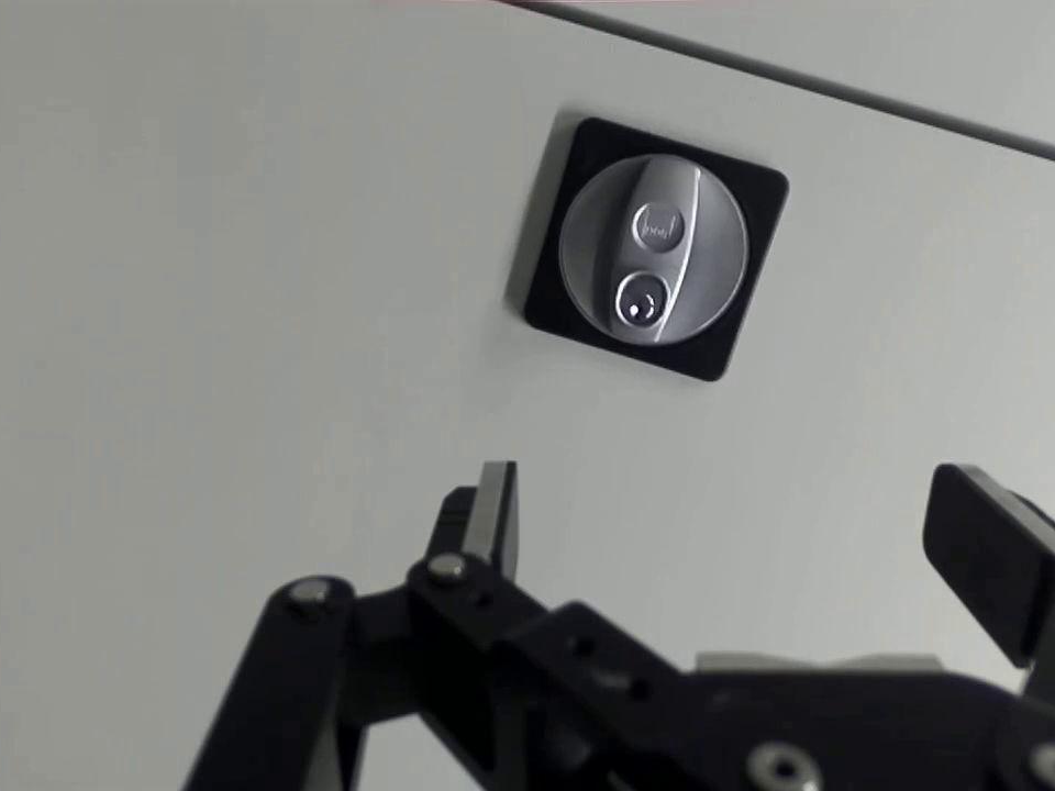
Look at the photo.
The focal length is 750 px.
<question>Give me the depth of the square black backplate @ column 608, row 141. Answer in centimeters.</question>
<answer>29.5 centimeters</answer>
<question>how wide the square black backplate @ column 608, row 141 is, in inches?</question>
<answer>3.4 inches</answer>
